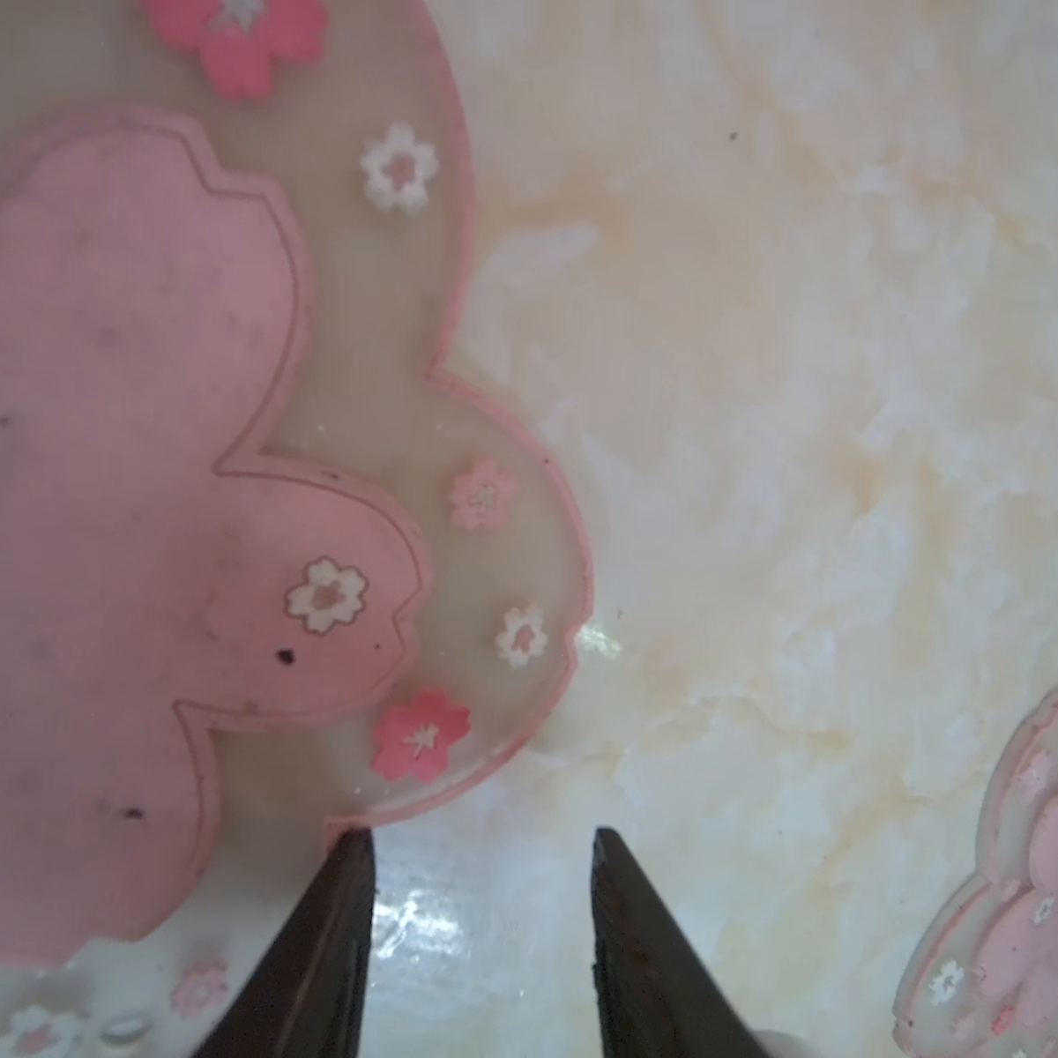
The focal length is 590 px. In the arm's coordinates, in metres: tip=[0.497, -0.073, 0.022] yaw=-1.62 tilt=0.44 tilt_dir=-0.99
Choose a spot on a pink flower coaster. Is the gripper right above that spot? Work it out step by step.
Pink flower coaster: at (1054, 916)
Going straight down, the gripper lands at: (454, 818)
Offset right in the picture: about 0.207 m
Offset up in the picture: about -0.091 m
Picture right, in the arm's axes = (cos(yaw), sin(yaw)) = (cos(-1.62), sin(-1.62)) = (-0.049, -0.999)
Picture up, in the arm's axes = (-sin(yaw), cos(yaw)) = (0.999, -0.049)
Move = offset right * picture right + offset up * picture up = 0.207 * (-0.049, -0.999) + (-0.091) * (0.999, -0.049) = (-0.101, -0.202) m
New position = tip + move = (0.497, -0.073) + (-0.101, -0.202) = (0.396, -0.275) m
Distance to move = sqrt((-0.101)^2 + (-0.202)^2) = 0.226 m
Lined up (within 0.02 m)? 0.226 >= 0.02, so no
